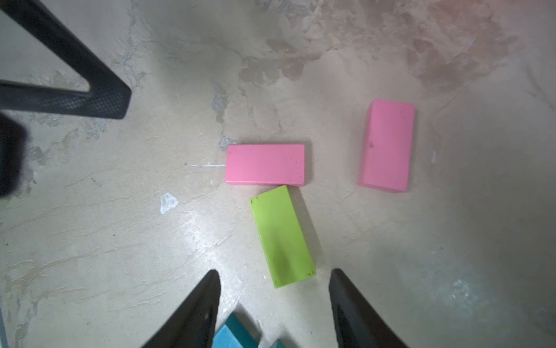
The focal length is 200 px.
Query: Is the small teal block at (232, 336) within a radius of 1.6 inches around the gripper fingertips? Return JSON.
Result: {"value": false}
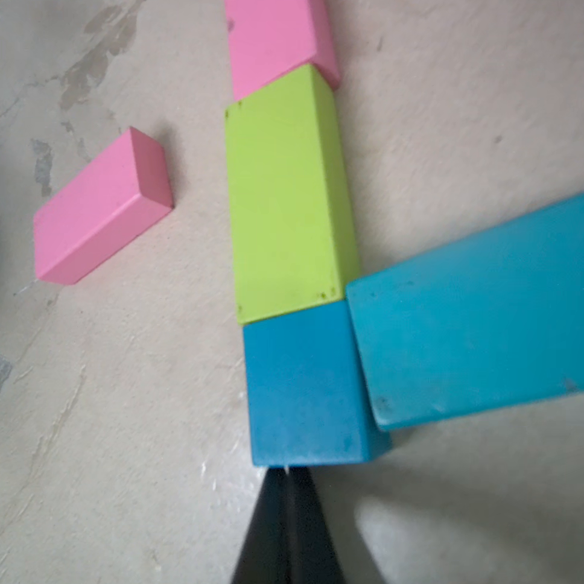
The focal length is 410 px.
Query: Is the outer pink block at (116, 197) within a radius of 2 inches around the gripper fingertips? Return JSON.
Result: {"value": false}
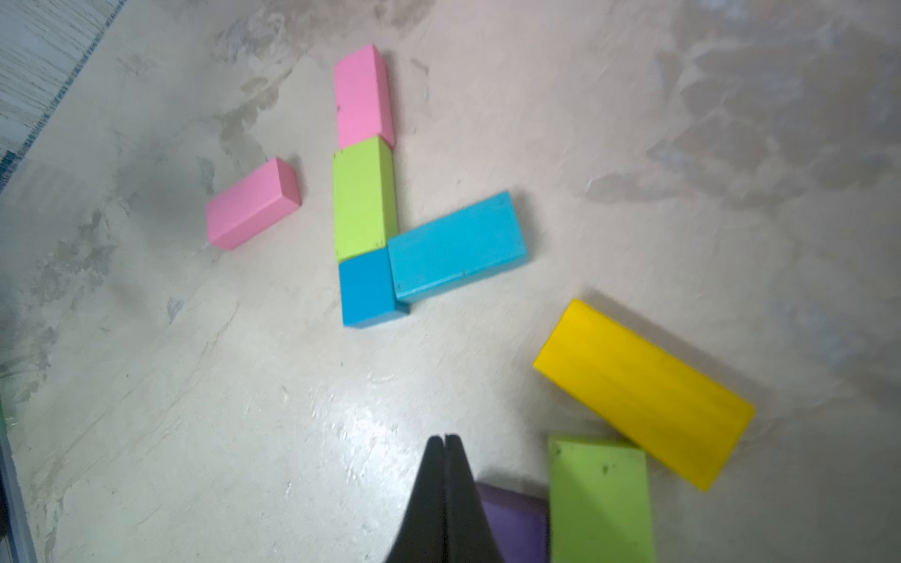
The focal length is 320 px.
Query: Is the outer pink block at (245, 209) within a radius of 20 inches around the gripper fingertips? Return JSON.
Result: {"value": true}
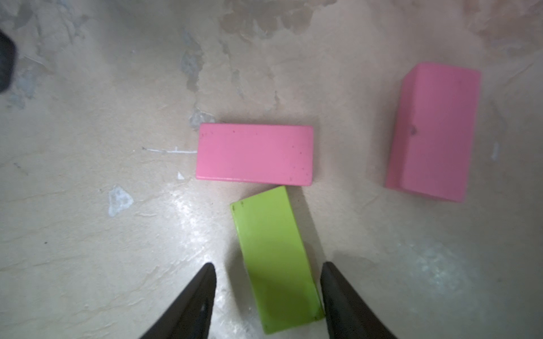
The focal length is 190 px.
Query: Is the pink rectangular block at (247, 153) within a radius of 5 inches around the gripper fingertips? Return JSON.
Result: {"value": true}
